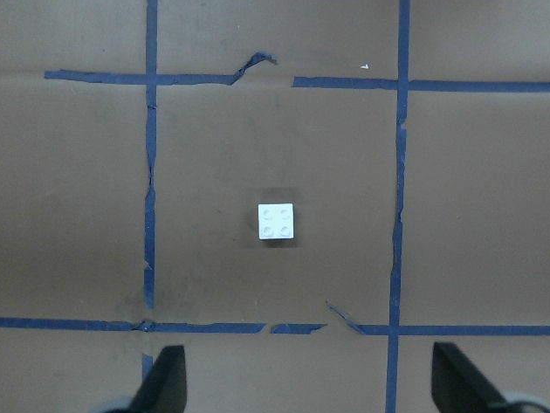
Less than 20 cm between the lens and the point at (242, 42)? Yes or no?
No
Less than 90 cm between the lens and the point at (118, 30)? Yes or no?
Yes
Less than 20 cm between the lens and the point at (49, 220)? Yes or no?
No
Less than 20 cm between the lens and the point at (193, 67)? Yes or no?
No
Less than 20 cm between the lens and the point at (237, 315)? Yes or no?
No
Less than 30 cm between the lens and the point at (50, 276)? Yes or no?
No
